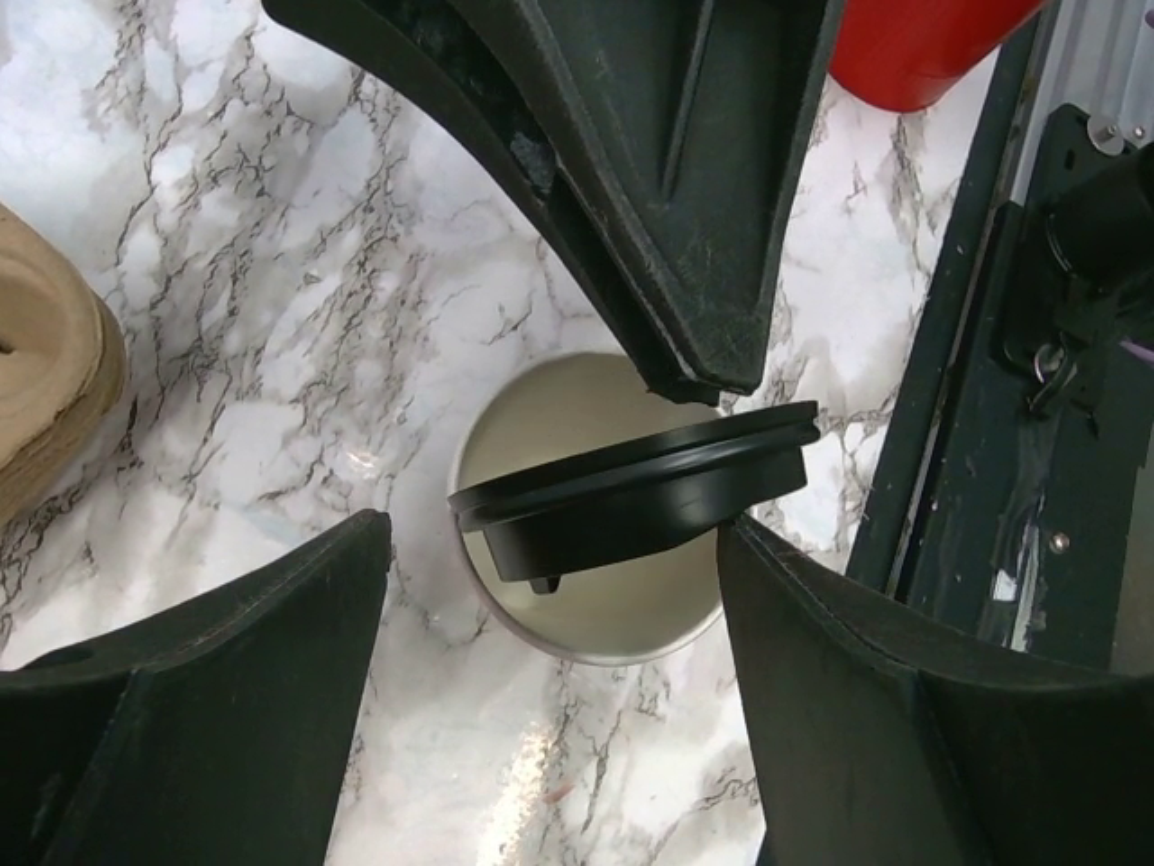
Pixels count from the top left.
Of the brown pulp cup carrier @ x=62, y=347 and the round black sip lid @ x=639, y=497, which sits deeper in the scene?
the brown pulp cup carrier
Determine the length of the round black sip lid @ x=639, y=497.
approx. 7.3 cm
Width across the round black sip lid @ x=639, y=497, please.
approx. 2.2 cm
